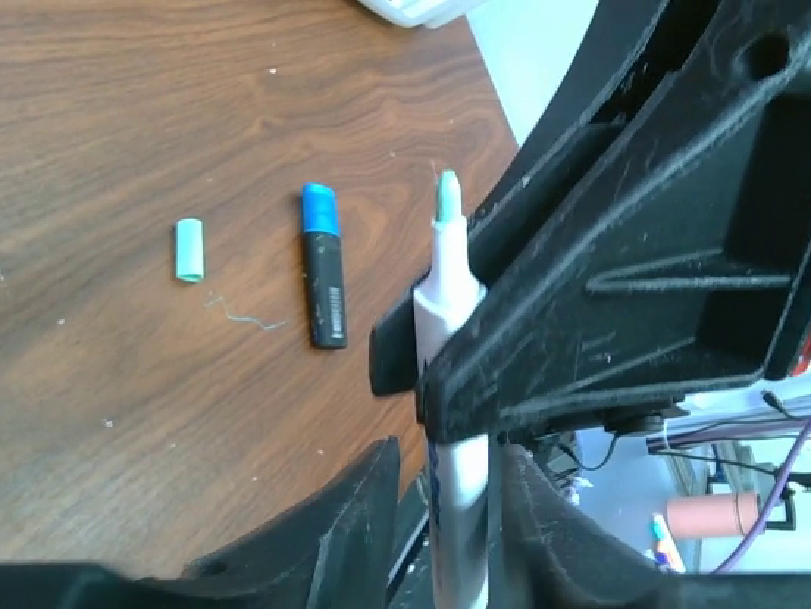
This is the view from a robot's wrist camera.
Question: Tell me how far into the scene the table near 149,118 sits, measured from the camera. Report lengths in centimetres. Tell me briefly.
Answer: The camera sees the table near 149,118 at a depth of 29.2 cm.

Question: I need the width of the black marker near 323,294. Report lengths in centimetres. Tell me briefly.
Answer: The width of the black marker near 323,294 is 2.5 cm.

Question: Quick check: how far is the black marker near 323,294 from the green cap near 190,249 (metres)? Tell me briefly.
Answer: Straight-line distance, the black marker near 323,294 to the green cap near 190,249: 0.085 m.

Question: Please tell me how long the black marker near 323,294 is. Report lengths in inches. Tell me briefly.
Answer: The length of the black marker near 323,294 is about 4.2 in.

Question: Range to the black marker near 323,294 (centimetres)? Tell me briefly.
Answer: The camera sees the black marker near 323,294 at a depth of 35.7 cm.

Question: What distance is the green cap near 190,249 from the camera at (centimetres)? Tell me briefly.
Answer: In camera coordinates, the green cap near 190,249 has a depth of 28.9 cm.

